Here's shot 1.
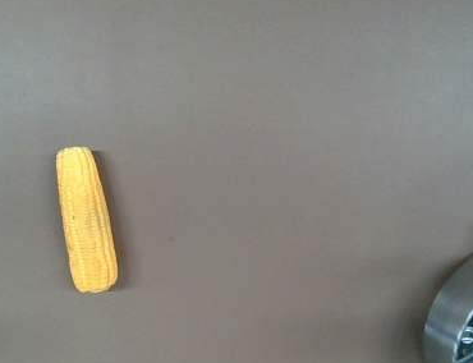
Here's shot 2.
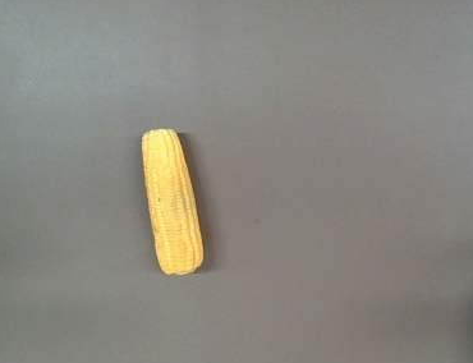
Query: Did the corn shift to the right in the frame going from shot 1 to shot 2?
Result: Yes
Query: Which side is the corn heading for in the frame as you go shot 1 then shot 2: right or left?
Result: Right
